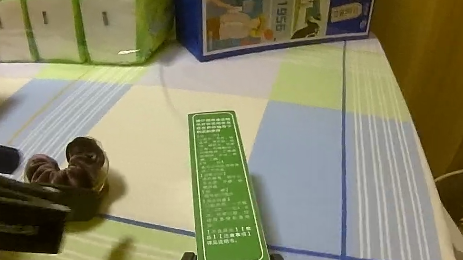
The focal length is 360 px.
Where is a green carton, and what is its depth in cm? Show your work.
Position in the image: (231, 247)
Edge pixels: (195, 219), (258, 212)
Apparent size = sqrt((258 - 195)**2 + (219 - 212)**2) = 63 px
Real size ~ 2.4 cm
Depth = focal length * real size / apparent size = 360 * 2.4 / 63 = 13.7 cm
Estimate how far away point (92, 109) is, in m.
0.33
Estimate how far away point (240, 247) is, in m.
0.13
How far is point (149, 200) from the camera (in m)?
0.25
